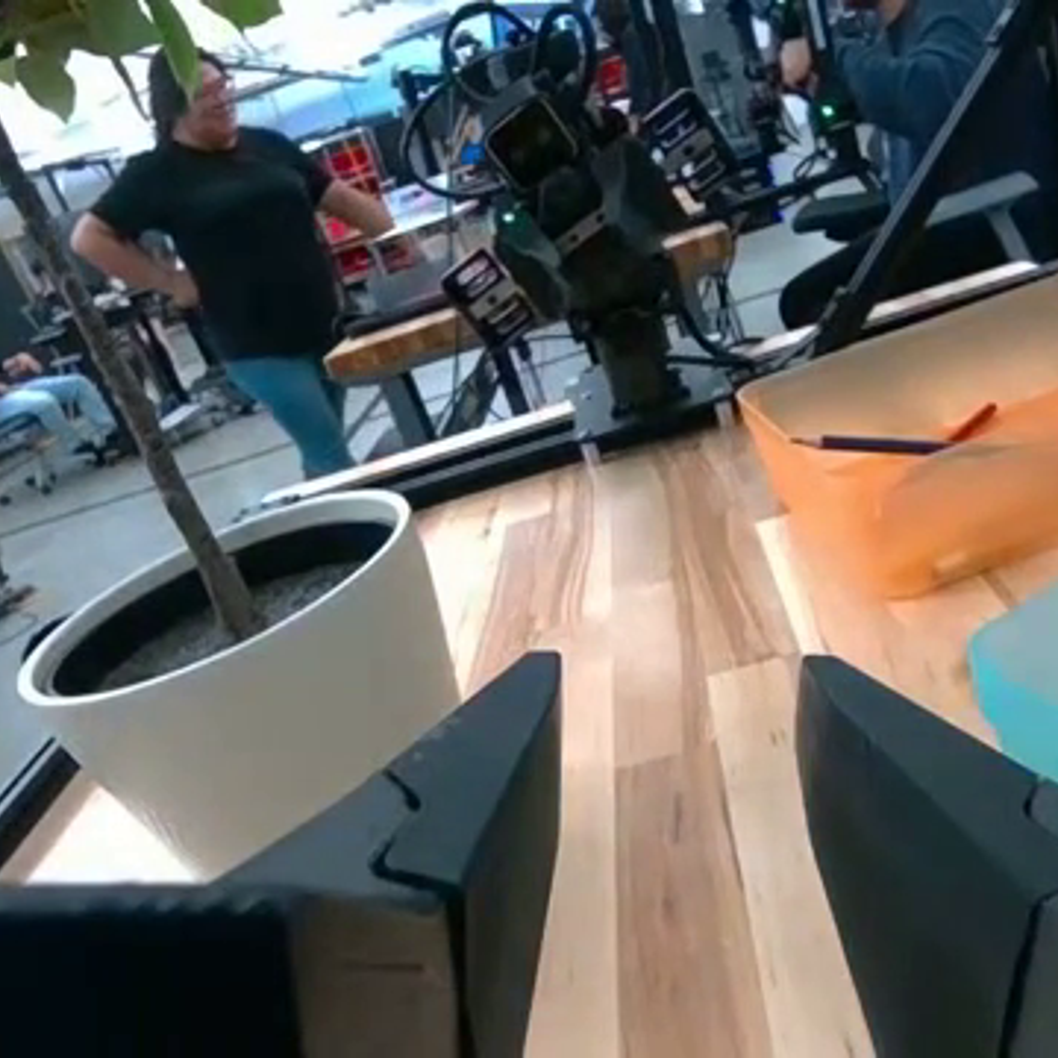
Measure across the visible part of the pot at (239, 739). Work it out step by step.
Physical size: about 11.9 cm
Opposite edges: (95, 780), (425, 560)
Apparent size = sqrt((425 - 95)^2 + (780 - 560)^2) = 397 px
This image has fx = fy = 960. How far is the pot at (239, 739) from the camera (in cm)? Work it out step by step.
Distance = focal length * physical size / apparent size = 960 * 11.9 / 397 = 28.8 cm
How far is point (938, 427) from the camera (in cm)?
59.9
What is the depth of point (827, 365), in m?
0.58
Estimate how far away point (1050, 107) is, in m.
0.67
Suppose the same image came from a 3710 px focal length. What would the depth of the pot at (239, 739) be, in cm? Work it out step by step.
Distance = focal length * physical size / apparent size = 3710 * 11.9 / 397 = 111.2 cm
